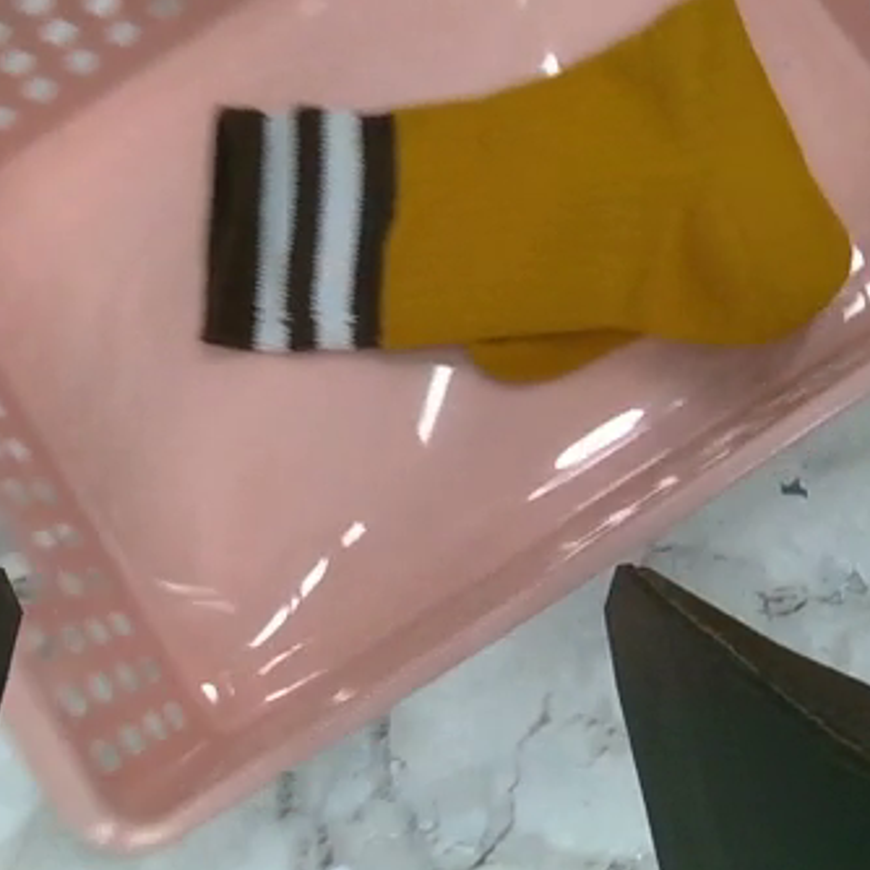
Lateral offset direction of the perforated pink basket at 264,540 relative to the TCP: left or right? left
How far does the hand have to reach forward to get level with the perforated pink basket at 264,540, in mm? 96
